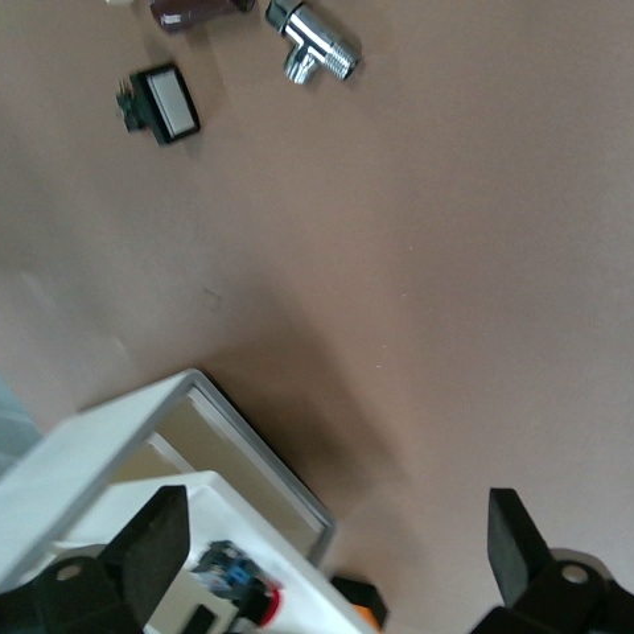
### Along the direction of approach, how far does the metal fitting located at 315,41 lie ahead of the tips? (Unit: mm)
Still 152 mm.

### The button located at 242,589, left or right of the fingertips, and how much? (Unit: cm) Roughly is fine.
Maybe 10 cm left.

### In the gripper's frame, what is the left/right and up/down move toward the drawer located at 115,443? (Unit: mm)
Move 234 mm left and 81 mm down.

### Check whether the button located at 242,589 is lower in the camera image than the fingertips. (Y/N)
Y.

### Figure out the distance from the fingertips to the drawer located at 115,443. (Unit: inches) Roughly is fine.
It's 16 in.

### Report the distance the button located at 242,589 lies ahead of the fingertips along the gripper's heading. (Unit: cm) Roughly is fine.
Close to 24 cm.

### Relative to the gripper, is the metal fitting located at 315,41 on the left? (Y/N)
Y

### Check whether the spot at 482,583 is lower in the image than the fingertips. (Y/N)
Y.

